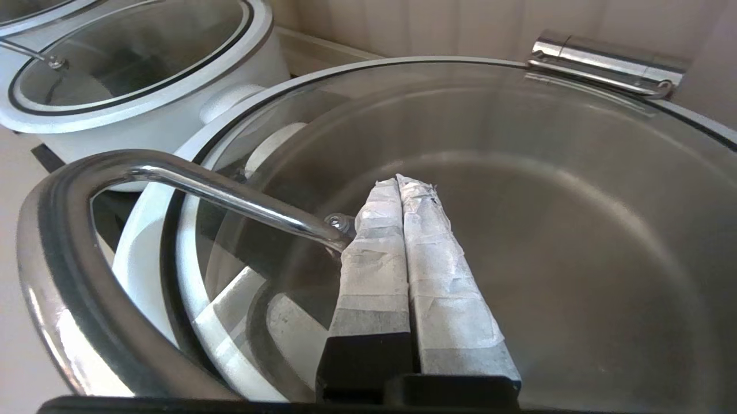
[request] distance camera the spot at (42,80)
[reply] 44.9 cm
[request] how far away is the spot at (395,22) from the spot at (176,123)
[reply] 31.1 cm
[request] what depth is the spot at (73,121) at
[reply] 35.2 cm
